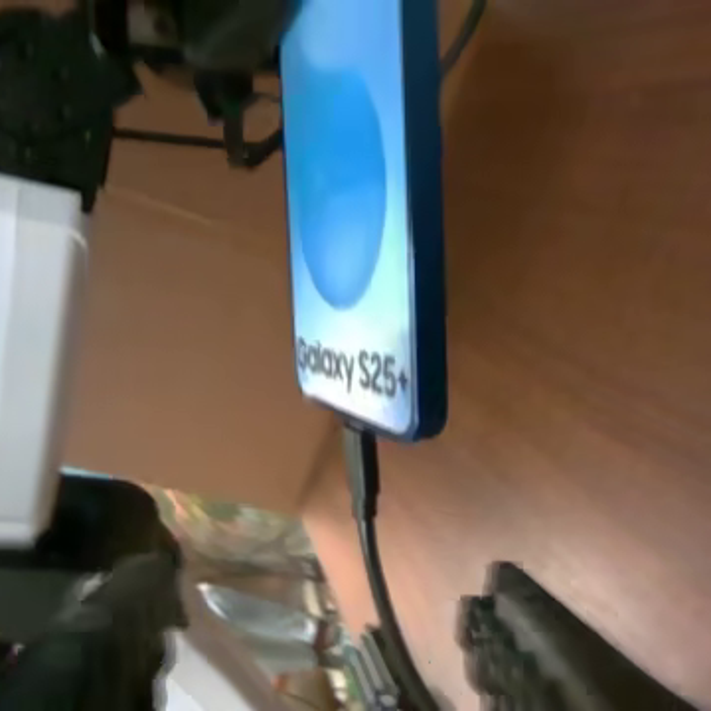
In the wrist camera image, the vertical offset of the phone near (358, 42) from the gripper's pointing line is 7.5 cm up.
In the gripper's forward direction, the gap from the tips to the phone near (358, 42) measures 7.8 cm.
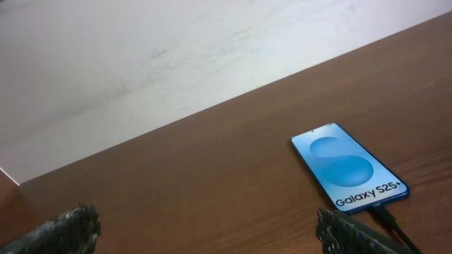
In the gripper's forward direction, the gap from the tips to the phone near (361, 185) measures 15.0 cm.
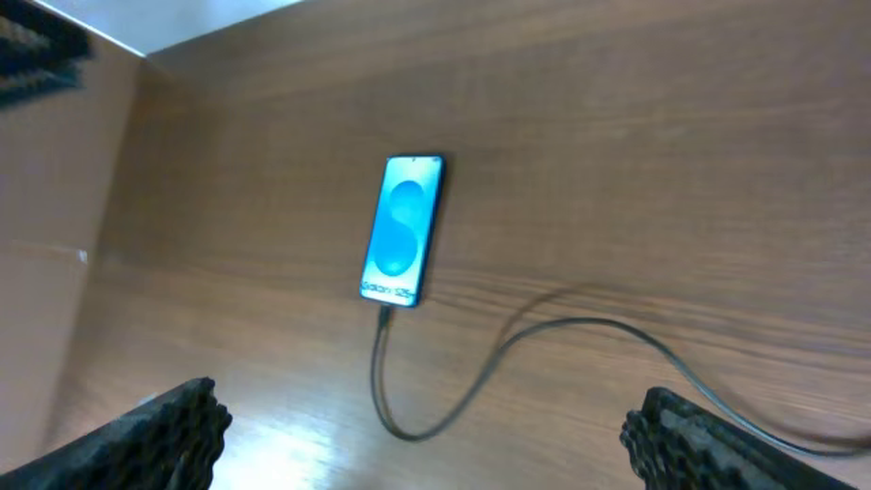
In the gripper's forward direction, the gap from the tips to the phone near (395, 266) measures 33.6 cm.
